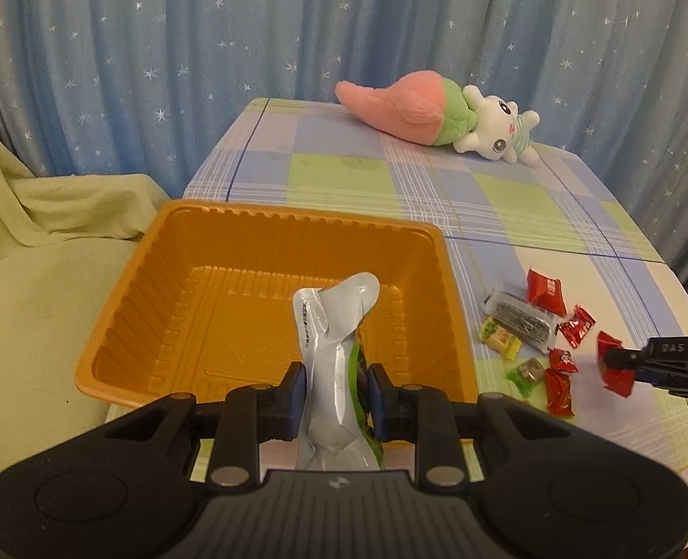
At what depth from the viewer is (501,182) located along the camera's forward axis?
0.572 metres

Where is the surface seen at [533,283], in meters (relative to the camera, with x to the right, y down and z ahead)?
(0.211, 0.004, 0.370)

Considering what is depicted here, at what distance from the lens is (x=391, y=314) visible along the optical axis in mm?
349

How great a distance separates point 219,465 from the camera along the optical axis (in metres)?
0.062

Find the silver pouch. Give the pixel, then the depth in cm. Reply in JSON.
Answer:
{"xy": [332, 343], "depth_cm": 13.8}

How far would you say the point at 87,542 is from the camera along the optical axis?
0.035 metres

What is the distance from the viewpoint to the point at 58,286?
70.8cm

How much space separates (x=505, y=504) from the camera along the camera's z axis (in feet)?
0.161

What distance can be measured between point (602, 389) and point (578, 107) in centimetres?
75.4

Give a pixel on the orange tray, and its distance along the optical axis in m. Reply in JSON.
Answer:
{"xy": [249, 334], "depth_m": 0.314}

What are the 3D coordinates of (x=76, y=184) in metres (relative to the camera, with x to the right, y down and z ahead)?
(-0.698, -0.252, 0.751)

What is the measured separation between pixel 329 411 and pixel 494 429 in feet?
0.212

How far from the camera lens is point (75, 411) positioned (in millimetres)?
529

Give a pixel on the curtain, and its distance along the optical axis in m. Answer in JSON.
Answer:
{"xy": [150, 67], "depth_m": 0.662}

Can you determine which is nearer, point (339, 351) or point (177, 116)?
point (339, 351)

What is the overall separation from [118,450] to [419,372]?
26.0 cm

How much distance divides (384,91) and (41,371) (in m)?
0.878

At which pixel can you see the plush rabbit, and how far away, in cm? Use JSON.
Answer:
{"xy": [445, 118], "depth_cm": 54.4}

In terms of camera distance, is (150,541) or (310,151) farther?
(310,151)

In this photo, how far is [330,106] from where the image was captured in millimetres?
707

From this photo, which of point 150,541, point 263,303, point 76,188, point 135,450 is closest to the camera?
point 150,541
